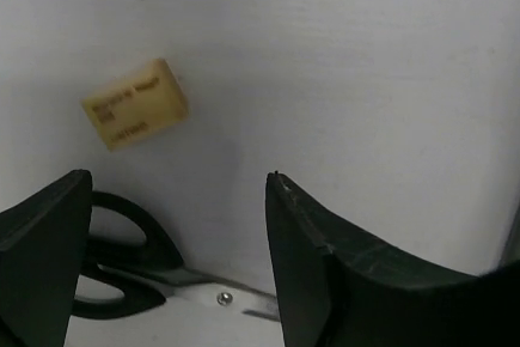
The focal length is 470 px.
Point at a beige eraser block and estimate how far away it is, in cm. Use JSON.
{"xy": [145, 102], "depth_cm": 16.7}
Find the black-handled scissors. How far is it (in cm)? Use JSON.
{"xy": [150, 274], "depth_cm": 20.5}
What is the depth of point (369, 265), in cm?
7.7
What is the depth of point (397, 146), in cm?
18.1
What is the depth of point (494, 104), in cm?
17.2
